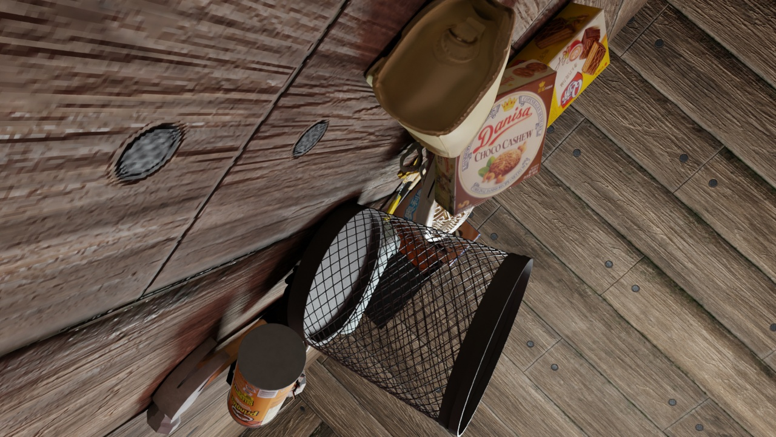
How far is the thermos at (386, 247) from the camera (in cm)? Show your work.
Edges: (394, 217), (351, 332)
True size parallel to the image plane ≈ 19.4 cm
Apparent size = √((394 − 351)² + (332 − 217)²) = 123 px
Focal length ≈ 560 px
Distance = focal length × true size / apparent size = 560 × 19.4 / 123 = 88.3 cm
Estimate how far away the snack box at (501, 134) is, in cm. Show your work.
Edges: (554, 70), (443, 208)
True size parallel to the image plane ≈ 20.6 cm
Apparent size = √((554 − 443)² + (208 − 70)²) = 177 px
Distance = focal length × true size / apparent size = 560 × 20.6 / 177 = 65.2 cm
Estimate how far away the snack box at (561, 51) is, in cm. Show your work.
Edges: (599, 9), (547, 126)
True size parallel to the image plane ≈ 20.0 cm
Apparent size = √((599 − 547)² + (126 − 9)²) = 128 px
Distance = focal length × true size / apparent size = 560 × 20.0 / 128 = 87.5 cm
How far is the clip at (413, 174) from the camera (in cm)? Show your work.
Edges: (400, 179), (426, 159)
True size parallel to the image plane ≈ 4.9 cm
Apparent size = √((426 − 400)² + (179 − 159)²) = 33 px
Distance = focal length × true size / apparent size = 560 × 4.9 / 33 = 83.2 cm
